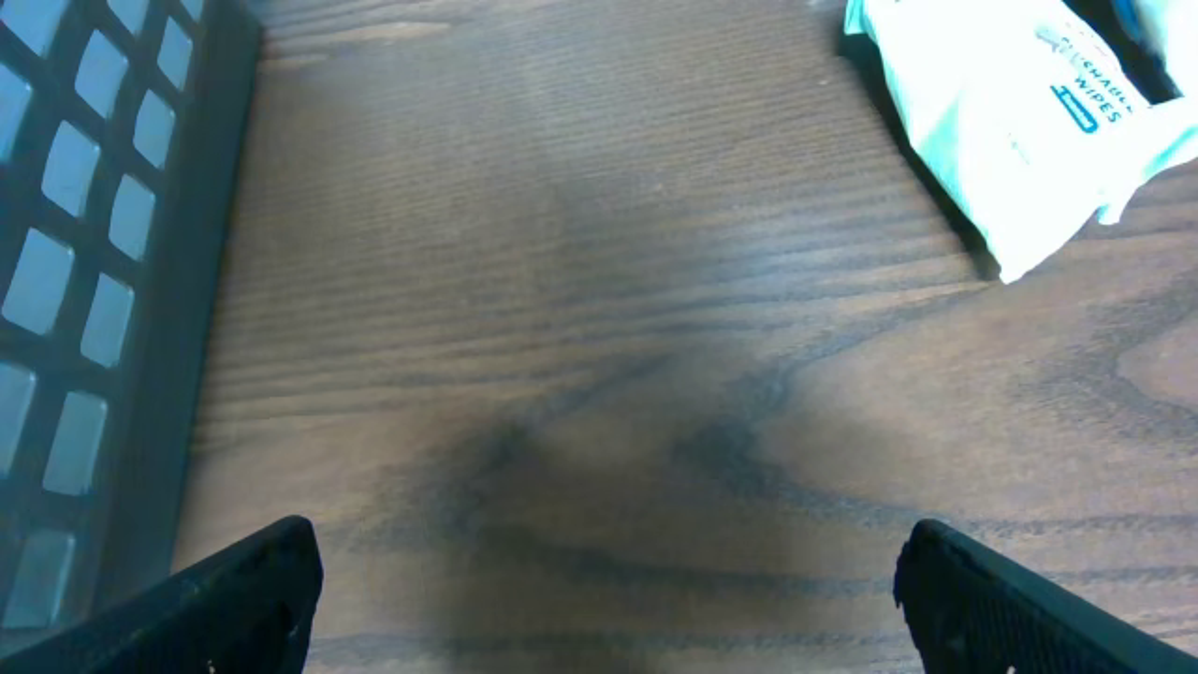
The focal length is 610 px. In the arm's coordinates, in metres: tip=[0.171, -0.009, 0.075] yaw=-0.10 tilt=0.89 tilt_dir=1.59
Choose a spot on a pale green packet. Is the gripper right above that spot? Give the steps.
Pale green packet: pixel (1041, 139)
Going straight down, the gripper lands at: (641, 579)
Error right in the picture ≈ 0.127 m
Error up in the picture ≈ 0.124 m
Picture right, in the arm's axes = (cos(yaw), sin(yaw)) = (cos(-0.10), sin(-0.10)) = (0.995, -0.100)
Picture up, in the arm's axes = (-sin(yaw), cos(yaw)) = (0.100, 0.995)
Move = error right · picture right + error up · picture up = 0.127 · (0.995, -0.100) + 0.124 · (0.100, 0.995) = (0.139, 0.111) m
Target = tip + move = (0.171, -0.009) + (0.139, 0.111) = (0.310, 0.102) m
Distance to move = √(0.139² + 0.111²) = 0.178 m
Lined up (within 0.02 m)? 0.178 ≥ 0.02, so no
